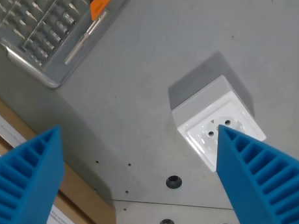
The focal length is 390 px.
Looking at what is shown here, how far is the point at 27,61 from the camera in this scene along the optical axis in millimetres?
367

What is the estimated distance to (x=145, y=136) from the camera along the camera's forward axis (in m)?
0.421

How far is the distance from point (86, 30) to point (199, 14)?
10.6 cm

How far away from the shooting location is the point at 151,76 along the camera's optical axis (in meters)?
0.394

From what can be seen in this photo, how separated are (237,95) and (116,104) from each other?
12.1 centimetres

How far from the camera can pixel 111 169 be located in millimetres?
436

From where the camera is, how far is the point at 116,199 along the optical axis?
0.453 metres

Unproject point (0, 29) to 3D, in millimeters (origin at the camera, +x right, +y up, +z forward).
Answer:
(-134, 74, 356)

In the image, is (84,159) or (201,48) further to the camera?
(84,159)

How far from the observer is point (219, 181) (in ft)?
1.466

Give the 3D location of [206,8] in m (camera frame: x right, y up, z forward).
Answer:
(0.052, 0.095, 0.370)

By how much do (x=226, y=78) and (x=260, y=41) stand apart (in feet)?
0.153

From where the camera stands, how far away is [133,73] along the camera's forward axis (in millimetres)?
392

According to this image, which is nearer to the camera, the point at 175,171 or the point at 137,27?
the point at 137,27

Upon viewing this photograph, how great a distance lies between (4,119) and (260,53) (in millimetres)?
256

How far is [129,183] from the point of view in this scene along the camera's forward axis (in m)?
0.444

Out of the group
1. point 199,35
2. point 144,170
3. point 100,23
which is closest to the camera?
point 100,23

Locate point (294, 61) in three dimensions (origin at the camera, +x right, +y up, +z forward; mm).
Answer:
(141, 49, 393)

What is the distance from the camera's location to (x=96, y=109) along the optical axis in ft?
1.333

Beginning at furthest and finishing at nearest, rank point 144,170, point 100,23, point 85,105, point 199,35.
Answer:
point 144,170
point 85,105
point 199,35
point 100,23

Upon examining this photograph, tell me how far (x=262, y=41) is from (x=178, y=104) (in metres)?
0.100

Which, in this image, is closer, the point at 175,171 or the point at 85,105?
the point at 85,105

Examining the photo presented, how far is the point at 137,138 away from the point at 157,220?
0.114m
